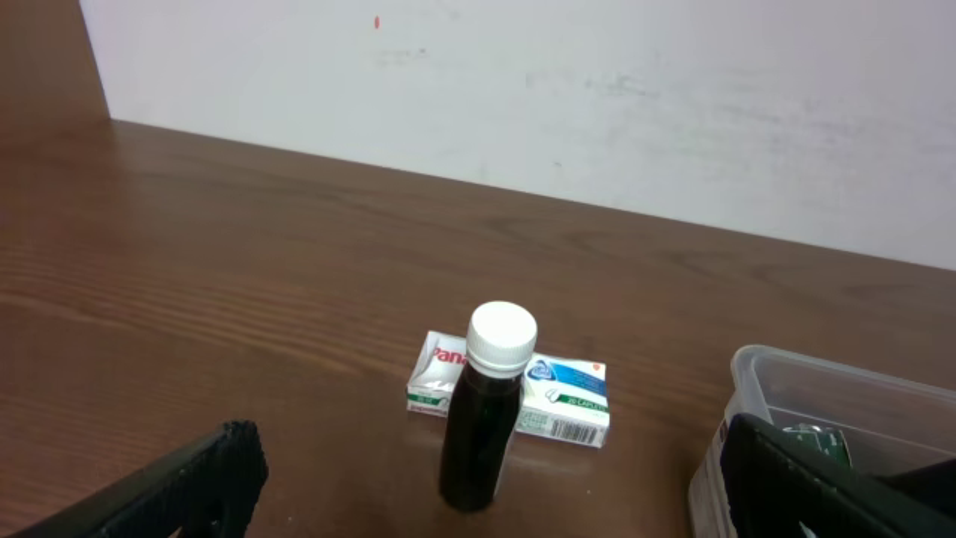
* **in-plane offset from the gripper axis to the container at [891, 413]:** Right: 20.6 cm and down: 9.8 cm.
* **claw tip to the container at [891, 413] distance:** 25.5 cm.
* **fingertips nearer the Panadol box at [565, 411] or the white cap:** The white cap.
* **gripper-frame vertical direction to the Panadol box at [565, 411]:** Down.
